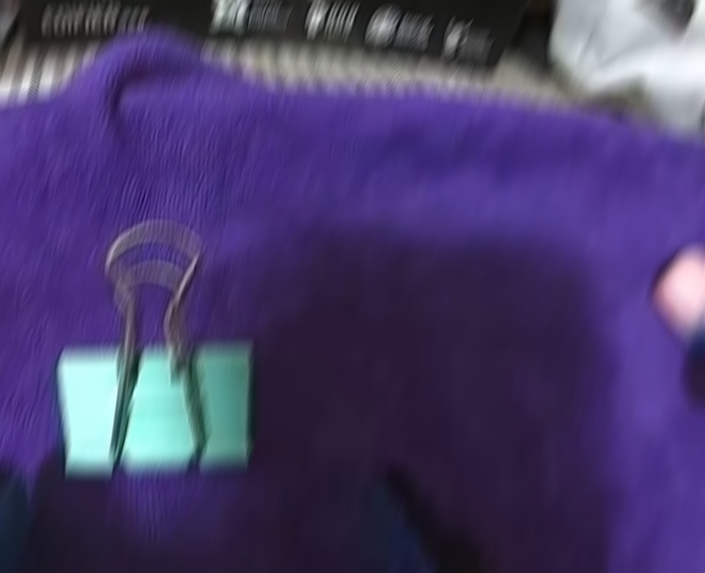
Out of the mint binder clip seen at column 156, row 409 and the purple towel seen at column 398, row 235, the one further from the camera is the purple towel.
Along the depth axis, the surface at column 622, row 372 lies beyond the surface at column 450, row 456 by 3 cm.
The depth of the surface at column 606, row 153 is 21 cm.
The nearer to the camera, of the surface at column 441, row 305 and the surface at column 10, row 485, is the surface at column 10, row 485.
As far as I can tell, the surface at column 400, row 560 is 9 cm from the camera.
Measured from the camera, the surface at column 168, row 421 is 12 cm away.
